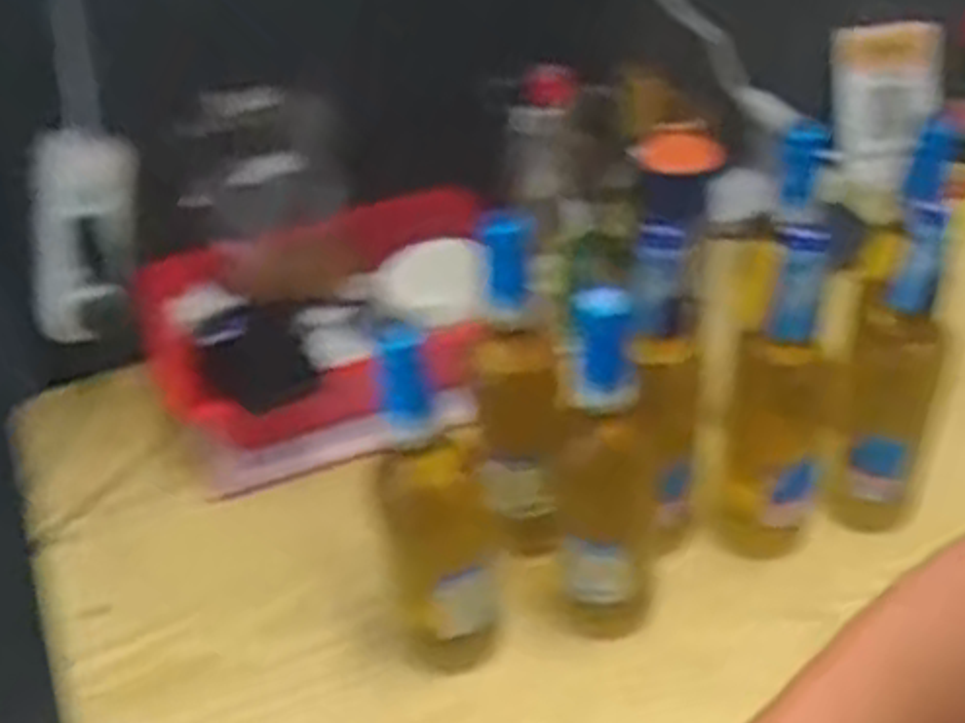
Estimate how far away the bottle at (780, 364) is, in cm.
84.9
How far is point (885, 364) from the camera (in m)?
0.820
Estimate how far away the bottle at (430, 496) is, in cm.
77.2
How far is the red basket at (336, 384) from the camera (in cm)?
103.3
